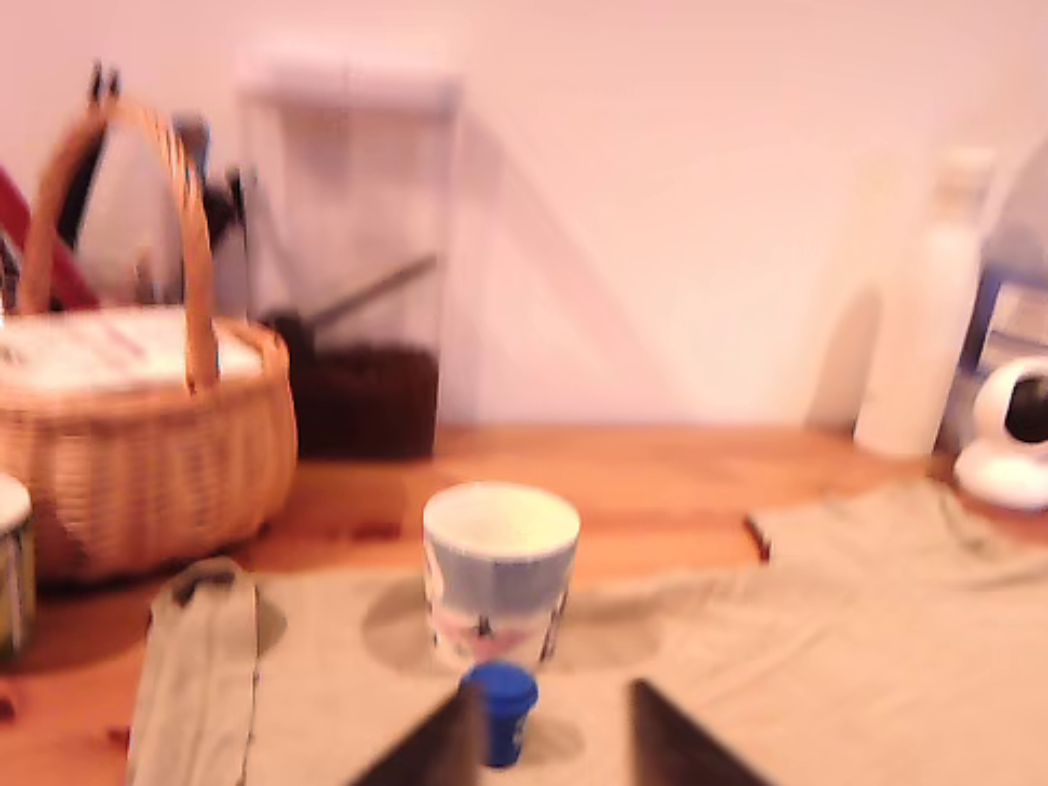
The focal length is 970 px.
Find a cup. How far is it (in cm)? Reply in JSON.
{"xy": [500, 571], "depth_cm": 47.5}
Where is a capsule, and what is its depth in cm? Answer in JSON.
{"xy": [500, 713], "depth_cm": 42.5}
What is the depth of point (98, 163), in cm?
67.5
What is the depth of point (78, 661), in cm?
49.6
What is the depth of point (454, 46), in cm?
73.9
